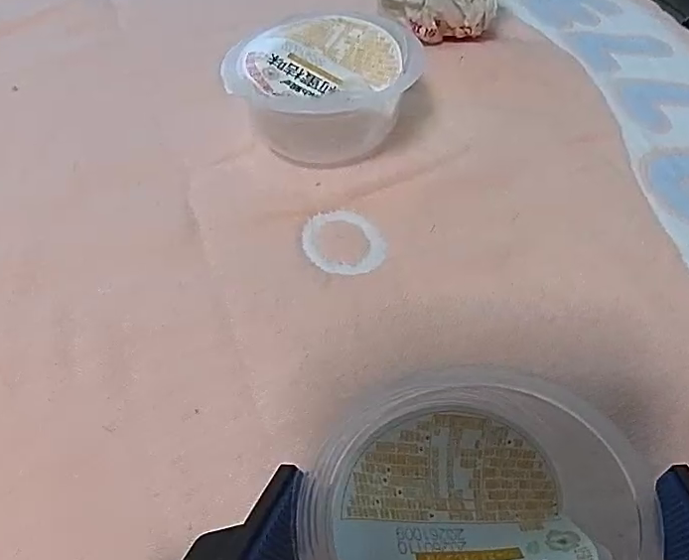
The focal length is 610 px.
what's the gap in depth from pixel x=654, y=348 to pixel x=237, y=21 12.4 cm
Depth estimate for pixel x=482, y=224, please. 19.4 cm
Camera-to-pixel x=590, y=207 range? 19.9 cm
Which is farther away in this picture, the pink blanket at x=33, y=339 or pixel x=546, y=440? The pink blanket at x=33, y=339
What's the z-distance of pixel x=295, y=248 from the camera? 19.1 cm
Could you estimate how far pixel x=561, y=20 is from the camera? 28.8 cm
Distance between the pink blanket at x=33, y=339 and pixel x=654, y=348 please 19.0 cm
